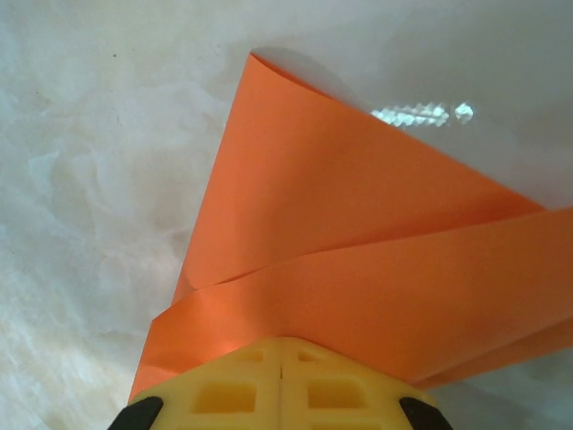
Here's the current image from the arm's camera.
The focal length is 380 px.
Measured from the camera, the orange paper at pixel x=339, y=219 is 7 cm away.
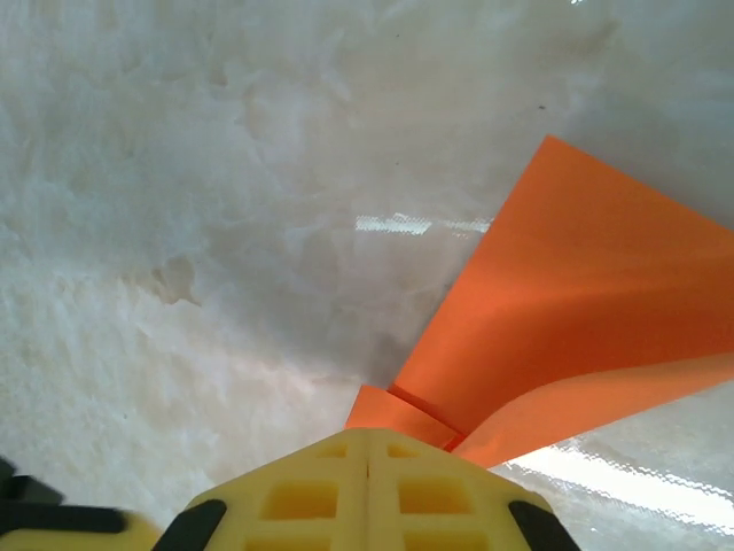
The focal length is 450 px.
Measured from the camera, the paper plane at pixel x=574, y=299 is 13 cm away.
